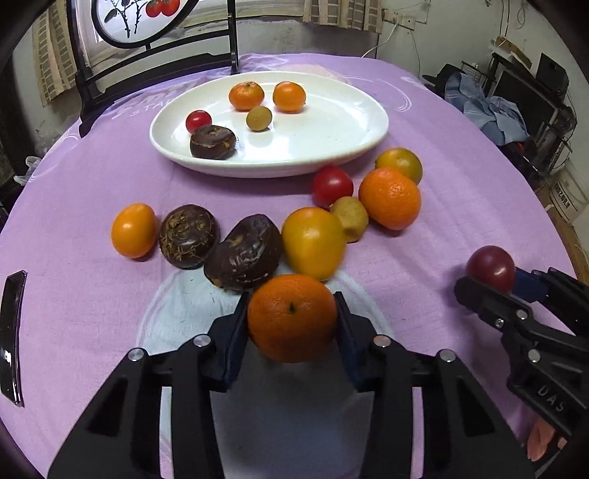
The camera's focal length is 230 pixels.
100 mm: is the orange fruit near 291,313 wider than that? No.
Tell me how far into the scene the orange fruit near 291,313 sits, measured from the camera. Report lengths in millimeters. 92 mm from the camera.
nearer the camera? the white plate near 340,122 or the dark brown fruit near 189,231 The dark brown fruit, it seems.
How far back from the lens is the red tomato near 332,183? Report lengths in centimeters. 14.9 cm from the camera.
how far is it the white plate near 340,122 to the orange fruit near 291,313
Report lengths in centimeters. ~22.4 cm
